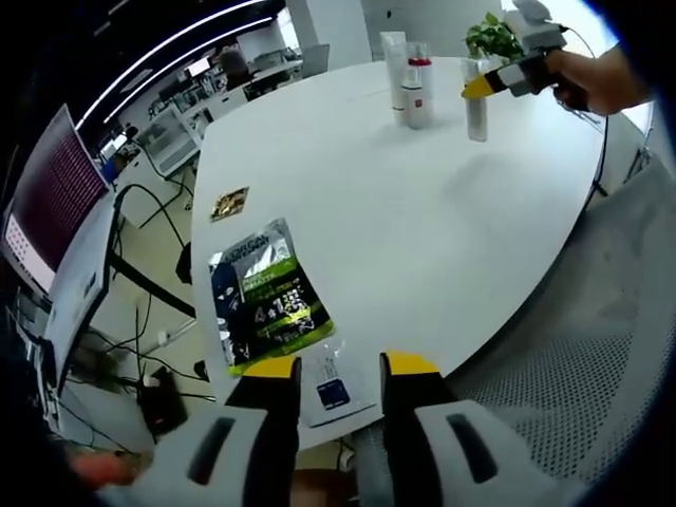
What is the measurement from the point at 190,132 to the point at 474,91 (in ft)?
6.14

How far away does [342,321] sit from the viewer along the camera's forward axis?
188mm

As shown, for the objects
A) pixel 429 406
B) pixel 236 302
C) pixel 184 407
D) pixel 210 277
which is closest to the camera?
pixel 429 406

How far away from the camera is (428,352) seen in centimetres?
15.8

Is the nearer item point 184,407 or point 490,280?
point 490,280

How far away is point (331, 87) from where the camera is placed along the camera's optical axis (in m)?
0.62

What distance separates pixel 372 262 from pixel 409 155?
0.19 meters

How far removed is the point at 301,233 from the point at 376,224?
0.281 feet

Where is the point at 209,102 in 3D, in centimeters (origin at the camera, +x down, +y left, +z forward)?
(-148.1, 129.7, 152.1)

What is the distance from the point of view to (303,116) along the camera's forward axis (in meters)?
0.48

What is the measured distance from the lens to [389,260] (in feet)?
0.69

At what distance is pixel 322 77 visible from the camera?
2.542 ft

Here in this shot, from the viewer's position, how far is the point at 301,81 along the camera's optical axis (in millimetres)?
810

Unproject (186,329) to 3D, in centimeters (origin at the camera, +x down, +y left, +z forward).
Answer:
(45.2, 93.5, 104.6)

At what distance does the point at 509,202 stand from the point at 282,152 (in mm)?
385

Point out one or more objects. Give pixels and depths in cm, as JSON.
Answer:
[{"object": "worktop", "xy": [423, 222], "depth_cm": 22.8}]

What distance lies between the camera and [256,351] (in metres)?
0.18

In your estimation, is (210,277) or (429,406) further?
(210,277)
